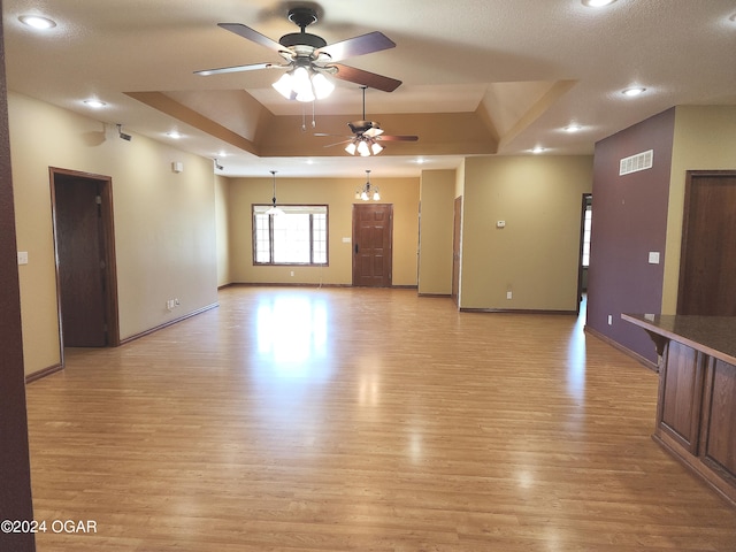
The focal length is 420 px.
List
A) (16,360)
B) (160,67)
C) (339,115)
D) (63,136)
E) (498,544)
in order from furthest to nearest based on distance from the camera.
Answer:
(339,115)
(63,136)
(160,67)
(498,544)
(16,360)

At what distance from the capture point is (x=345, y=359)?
15.2ft

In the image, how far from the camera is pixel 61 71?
3305 mm

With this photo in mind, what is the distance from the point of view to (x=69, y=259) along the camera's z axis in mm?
5113

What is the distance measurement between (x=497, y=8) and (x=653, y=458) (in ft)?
9.55

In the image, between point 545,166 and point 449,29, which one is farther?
point 545,166

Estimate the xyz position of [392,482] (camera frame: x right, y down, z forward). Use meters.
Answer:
(0.14, 1.18, 2.37)

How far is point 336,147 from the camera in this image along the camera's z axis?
688cm

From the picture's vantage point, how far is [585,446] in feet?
9.16

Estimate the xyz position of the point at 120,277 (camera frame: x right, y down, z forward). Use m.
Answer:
(-3.08, 0.02, 5.17)

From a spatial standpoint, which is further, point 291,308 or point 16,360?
point 291,308

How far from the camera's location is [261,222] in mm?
10562

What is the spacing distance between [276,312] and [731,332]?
6166 millimetres

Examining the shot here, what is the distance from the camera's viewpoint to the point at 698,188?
418 centimetres

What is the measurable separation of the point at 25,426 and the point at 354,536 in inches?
60.9

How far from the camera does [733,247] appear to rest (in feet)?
13.8

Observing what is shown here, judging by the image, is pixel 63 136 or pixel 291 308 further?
pixel 291 308

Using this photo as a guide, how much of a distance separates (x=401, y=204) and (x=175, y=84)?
694 cm

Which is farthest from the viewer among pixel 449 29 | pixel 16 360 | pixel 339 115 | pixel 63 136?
pixel 339 115

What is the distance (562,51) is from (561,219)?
4560 millimetres

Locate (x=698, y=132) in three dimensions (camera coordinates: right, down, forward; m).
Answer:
(3.27, -1.41, 4.10)

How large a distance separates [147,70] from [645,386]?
514cm

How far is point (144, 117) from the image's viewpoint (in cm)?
470
